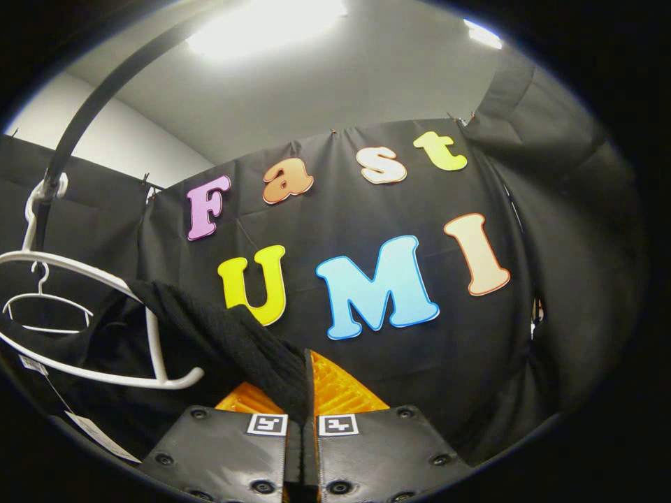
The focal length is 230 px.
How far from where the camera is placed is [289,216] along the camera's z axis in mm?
798

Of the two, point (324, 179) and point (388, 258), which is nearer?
point (388, 258)

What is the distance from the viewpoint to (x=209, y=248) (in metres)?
0.817

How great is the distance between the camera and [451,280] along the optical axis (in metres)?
0.591

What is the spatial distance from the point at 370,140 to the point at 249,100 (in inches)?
54.41

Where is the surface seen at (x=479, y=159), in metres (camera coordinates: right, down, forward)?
(0.613, -0.427, 0.716)

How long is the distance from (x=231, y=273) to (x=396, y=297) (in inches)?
22.79

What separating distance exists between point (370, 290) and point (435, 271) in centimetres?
20.2

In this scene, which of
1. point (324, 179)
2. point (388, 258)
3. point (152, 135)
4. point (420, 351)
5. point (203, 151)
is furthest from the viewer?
point (203, 151)

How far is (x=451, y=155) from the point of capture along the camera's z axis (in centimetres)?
75.3

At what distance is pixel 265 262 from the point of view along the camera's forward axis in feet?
2.453

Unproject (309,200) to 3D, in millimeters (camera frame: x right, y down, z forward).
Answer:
(-93, -213, 806)

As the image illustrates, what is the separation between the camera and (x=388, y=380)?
512 millimetres

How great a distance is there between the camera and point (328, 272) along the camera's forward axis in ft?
2.239

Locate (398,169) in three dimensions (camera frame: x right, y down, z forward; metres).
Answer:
(0.247, -0.353, 0.785)

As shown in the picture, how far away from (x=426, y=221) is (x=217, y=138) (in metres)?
2.186

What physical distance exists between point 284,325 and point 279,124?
2018mm

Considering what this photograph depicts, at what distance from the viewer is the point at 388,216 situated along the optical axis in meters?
0.719

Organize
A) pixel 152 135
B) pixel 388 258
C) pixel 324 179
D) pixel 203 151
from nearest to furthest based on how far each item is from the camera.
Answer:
1. pixel 388 258
2. pixel 324 179
3. pixel 152 135
4. pixel 203 151

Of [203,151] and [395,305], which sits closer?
[395,305]

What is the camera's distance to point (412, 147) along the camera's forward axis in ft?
2.668

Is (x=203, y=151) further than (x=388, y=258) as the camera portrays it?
Yes

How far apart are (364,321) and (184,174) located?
220.2 centimetres
